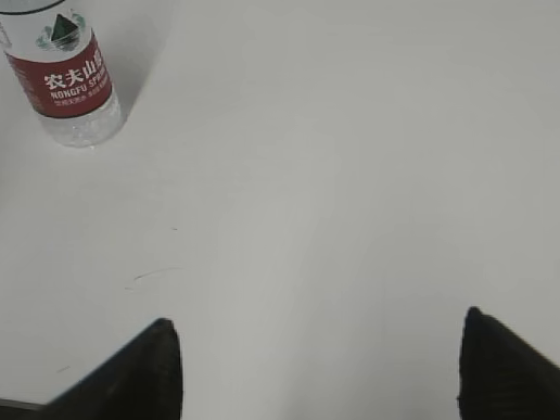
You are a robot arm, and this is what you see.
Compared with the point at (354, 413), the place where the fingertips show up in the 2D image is higher.
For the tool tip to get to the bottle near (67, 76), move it 17.7 cm left, 2.1 cm up and 30.6 cm forward.
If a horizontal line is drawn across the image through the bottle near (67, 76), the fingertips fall below it.
